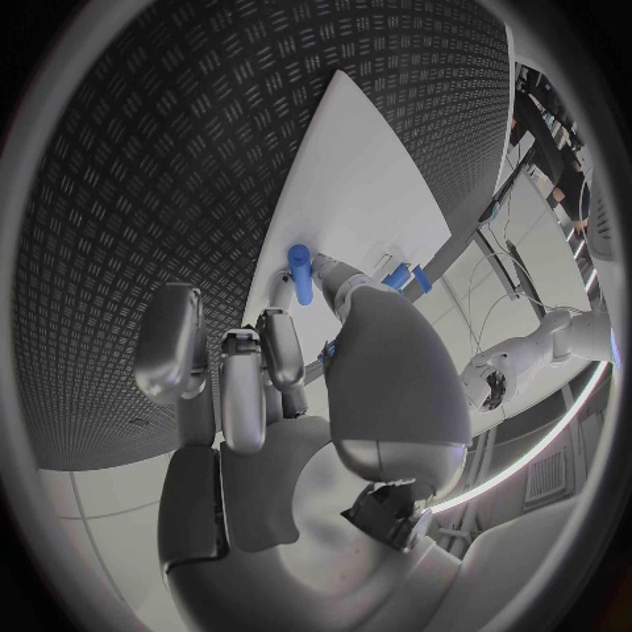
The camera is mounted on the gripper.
The board at [369, 183] appears at a camera distance of 9.8 cm.
A string stretched from the surface at [352, 116] to the board at [369, 183] would measure 4.2 cm.
Looking at the surface at [167, 271] and the surface at [242, 277], the one further back is the surface at [242, 277].
Measured from the camera, the surface at [174, 244] is 6.6 cm away.
